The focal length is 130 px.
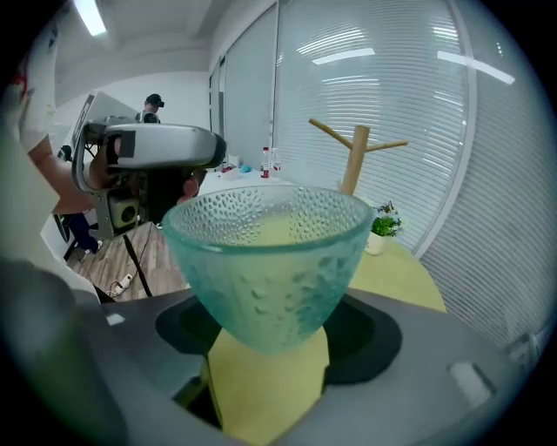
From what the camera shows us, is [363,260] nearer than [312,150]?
Yes

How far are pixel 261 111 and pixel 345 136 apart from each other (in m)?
0.78

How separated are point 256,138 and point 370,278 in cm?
129.8

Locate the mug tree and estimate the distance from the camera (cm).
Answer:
(353, 160), 15.7 cm

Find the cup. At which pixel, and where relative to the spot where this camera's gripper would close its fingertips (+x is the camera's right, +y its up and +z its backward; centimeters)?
[268, 260], offset (0.4, 3.7, 5.6)

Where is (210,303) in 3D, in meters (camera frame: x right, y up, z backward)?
(-0.034, -0.043, -0.057)

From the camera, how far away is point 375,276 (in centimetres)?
32.7

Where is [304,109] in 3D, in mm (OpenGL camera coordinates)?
(173, 680, -652)

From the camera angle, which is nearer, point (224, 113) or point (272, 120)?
point (272, 120)

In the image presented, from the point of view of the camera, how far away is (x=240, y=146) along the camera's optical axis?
4.524 ft

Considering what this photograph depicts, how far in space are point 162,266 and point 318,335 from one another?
1596mm

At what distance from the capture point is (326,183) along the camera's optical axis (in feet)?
2.42

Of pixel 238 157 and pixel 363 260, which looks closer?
pixel 363 260

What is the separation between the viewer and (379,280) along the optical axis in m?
0.32

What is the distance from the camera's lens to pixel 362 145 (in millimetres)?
141

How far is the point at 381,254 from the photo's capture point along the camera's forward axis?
0.40 m

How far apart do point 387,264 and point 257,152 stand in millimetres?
1256

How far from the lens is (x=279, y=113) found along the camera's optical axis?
80.2 cm

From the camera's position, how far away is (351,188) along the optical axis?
17.6 centimetres
